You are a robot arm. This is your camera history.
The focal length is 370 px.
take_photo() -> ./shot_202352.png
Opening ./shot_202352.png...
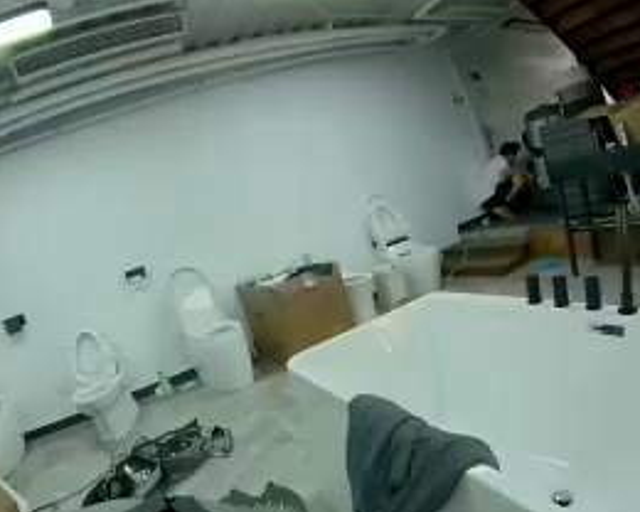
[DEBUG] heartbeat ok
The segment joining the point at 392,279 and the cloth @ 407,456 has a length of 270cm.
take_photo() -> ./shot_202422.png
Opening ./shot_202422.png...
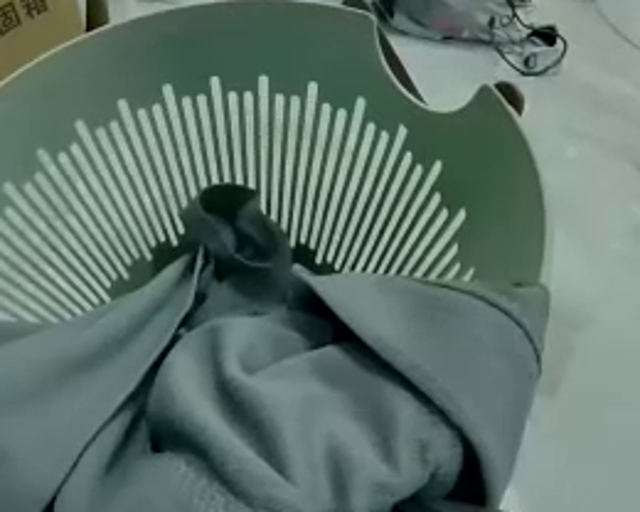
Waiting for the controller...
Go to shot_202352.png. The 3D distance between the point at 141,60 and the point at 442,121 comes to 343cm.
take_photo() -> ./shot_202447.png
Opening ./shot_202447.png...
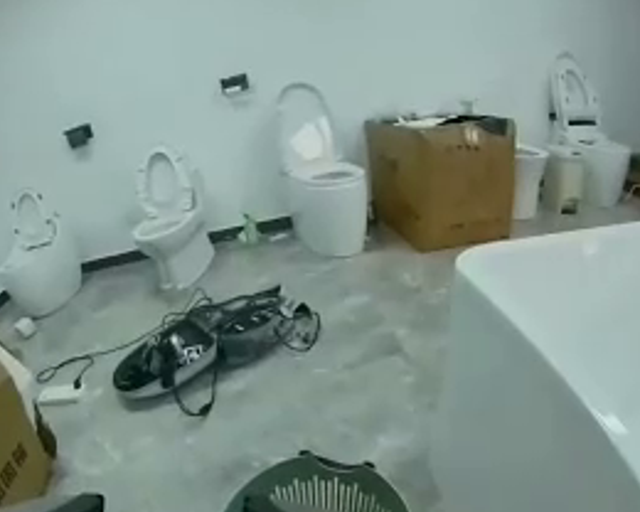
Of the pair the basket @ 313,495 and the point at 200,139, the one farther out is the point at 200,139.
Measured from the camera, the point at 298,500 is 66cm away.
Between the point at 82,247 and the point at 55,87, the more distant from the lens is the point at 82,247.
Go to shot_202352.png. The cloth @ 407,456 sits 65cm from the camera.
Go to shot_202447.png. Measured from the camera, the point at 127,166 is 227cm away.
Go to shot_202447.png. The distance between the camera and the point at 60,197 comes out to 221cm.
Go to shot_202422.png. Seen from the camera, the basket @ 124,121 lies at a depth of 29cm.
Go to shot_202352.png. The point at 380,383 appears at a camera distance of 138cm.
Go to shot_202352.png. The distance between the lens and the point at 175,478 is 149cm.
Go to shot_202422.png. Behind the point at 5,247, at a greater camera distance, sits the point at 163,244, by 19cm.
